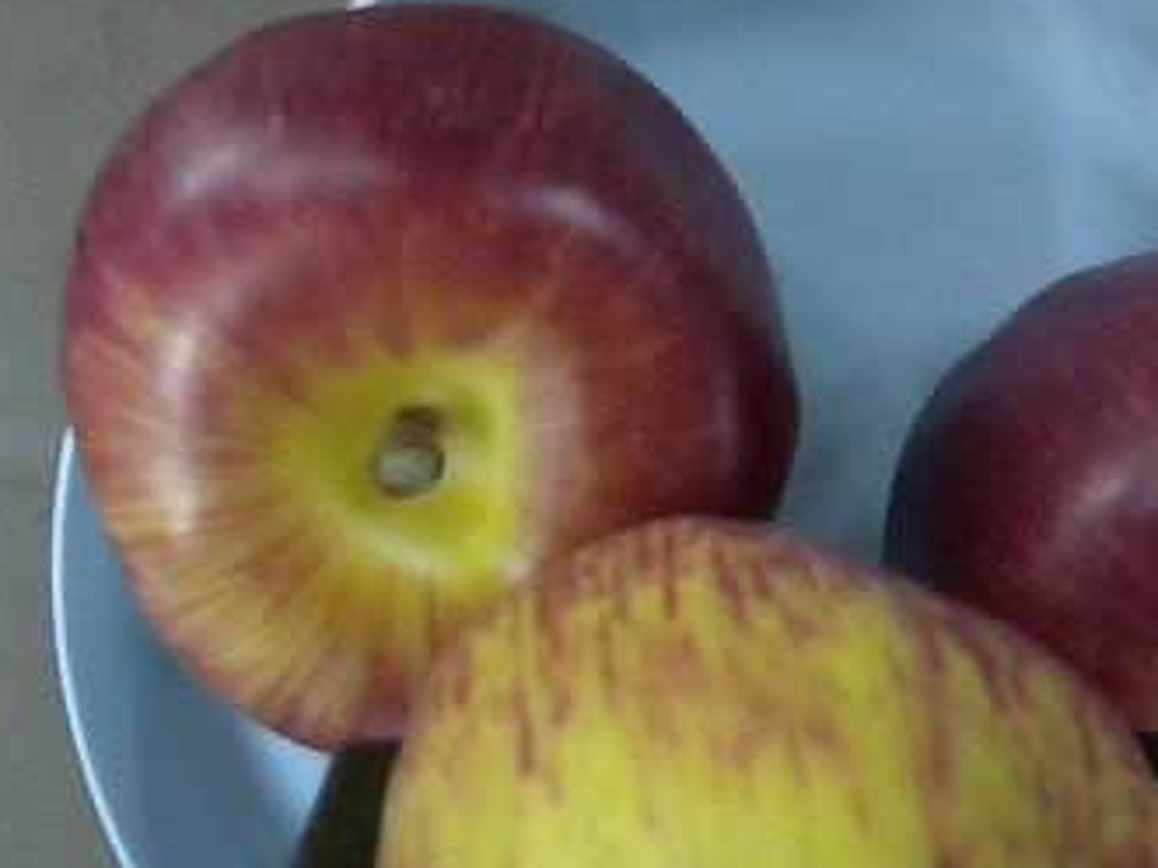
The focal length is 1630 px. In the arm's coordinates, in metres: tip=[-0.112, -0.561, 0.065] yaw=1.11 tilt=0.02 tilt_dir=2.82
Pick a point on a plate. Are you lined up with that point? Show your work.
Plate: at (963, 103)
Where the gripper would land: (725, 609)
Offset right in the image: about 0.031 m
Offset up in the image: about 0.069 m
Image right, in the arm's axes = (cos(yaw), sin(yaw)) = (cos(1.11), sin(1.11)) = (0.445, 0.896)
Image up, in the arm's axes = (-sin(yaw), cos(yaw)) = (-0.896, 0.445)
Move = offset right * image right + offset up * image up = 0.031 * (0.445, 0.896) + 0.069 * (-0.896, 0.445) = (-0.048, 0.058) m
Target = tip + move = (-0.112, -0.561) + (-0.048, 0.058) = (-0.160, -0.503) m
Distance to move = sqrt((-0.048)^2 + 0.058^2) = 0.075 m
Lined up (within 0.02 m)? 0.075 >= 0.02, so no
